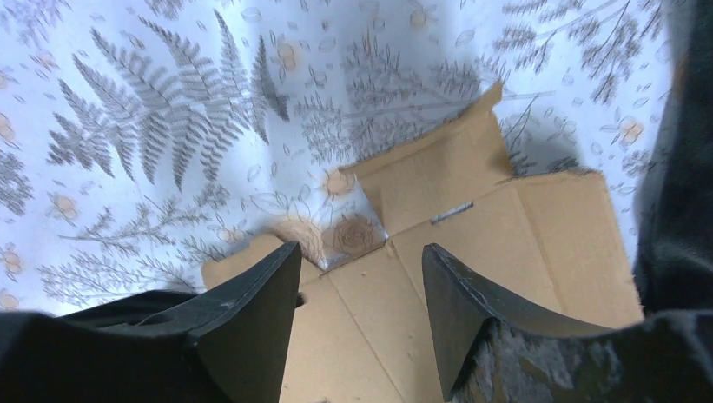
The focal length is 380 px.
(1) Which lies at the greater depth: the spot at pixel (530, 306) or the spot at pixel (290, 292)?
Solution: the spot at pixel (290, 292)
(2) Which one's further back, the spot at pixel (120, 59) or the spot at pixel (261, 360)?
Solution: the spot at pixel (120, 59)
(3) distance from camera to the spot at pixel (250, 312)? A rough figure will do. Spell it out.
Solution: three inches
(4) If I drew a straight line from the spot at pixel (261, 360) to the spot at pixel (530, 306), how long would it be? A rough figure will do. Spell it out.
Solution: three inches
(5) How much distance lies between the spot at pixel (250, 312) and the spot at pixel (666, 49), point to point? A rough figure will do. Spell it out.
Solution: eleven inches
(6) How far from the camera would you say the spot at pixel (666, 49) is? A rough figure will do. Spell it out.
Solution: nine inches
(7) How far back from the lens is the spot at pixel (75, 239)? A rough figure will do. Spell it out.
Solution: ten inches
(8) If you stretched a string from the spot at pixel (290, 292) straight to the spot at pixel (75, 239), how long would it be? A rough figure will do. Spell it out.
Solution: eight inches
